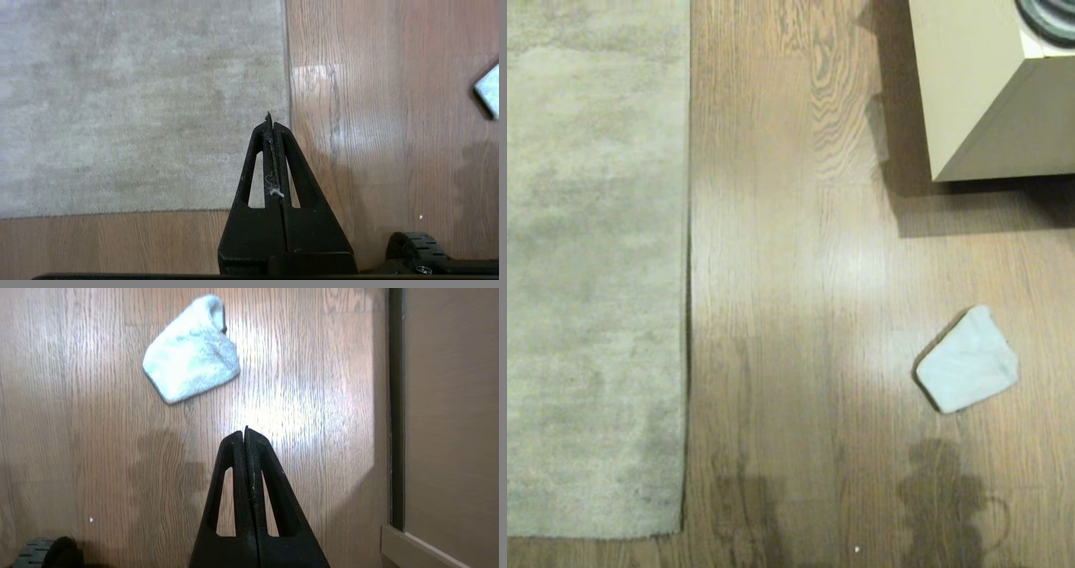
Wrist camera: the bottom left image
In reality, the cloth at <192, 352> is 16.4 centimetres wide.
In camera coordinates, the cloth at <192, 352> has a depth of 53.1 centimetres.
